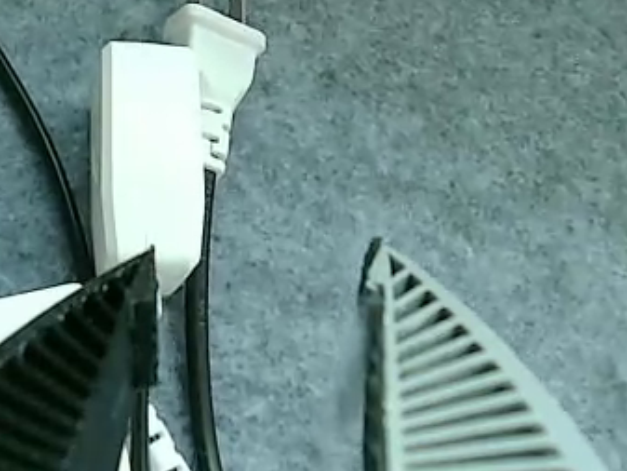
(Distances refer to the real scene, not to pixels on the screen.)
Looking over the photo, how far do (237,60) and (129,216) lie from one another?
5.5cm

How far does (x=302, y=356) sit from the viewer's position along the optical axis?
194mm

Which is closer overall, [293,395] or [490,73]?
[293,395]

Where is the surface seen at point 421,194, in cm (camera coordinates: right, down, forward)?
(2.7, -1.1, 21.9)

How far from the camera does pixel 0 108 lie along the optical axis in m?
0.187

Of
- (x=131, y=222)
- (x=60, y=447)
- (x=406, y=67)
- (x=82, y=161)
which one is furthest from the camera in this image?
(x=406, y=67)

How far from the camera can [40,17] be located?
0.197 meters

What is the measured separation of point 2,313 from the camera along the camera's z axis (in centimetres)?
15.4

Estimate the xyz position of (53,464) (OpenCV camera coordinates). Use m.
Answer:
(-0.029, 0.025, 0.093)

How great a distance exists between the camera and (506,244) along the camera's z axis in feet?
0.732

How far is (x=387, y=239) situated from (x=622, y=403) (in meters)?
0.069

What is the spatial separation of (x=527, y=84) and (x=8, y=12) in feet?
0.468

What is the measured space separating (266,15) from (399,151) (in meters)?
0.050

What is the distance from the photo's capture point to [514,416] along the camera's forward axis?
9.6cm

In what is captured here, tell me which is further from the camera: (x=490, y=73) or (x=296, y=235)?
(x=490, y=73)

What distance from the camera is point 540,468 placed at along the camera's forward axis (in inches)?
3.49

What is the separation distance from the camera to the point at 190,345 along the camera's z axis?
7.11 inches
